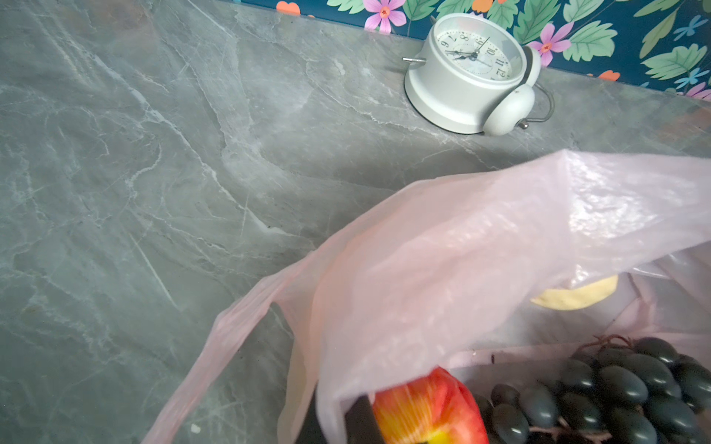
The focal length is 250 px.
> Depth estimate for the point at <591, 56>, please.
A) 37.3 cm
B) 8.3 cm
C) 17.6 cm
A
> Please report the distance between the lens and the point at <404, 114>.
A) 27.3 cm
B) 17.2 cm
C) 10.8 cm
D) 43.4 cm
A
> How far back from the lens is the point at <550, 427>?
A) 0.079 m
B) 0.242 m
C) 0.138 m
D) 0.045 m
C
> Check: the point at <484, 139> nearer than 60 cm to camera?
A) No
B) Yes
B
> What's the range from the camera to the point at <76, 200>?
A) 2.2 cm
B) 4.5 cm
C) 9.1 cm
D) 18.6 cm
D
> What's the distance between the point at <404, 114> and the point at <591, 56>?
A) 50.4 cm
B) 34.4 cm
B
